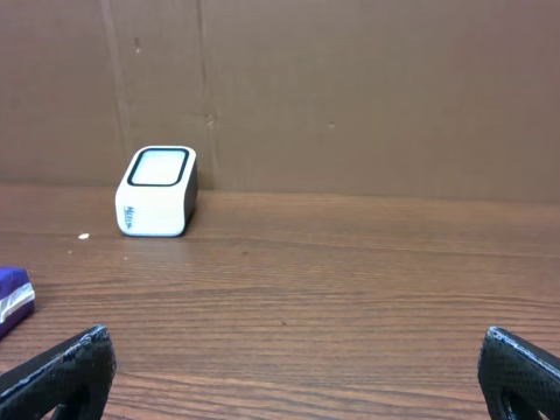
**Question:** does the point at (450, 271) sit closer to the lens than the point at (137, 323) does
Yes or no?
**Answer:** no

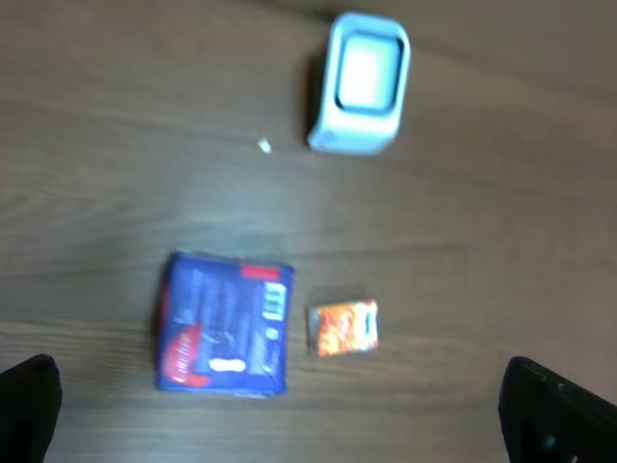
**Question:** does the point at (179, 52) sit closer to the lens than the point at (572, 160) does
Yes or no?
**Answer:** yes

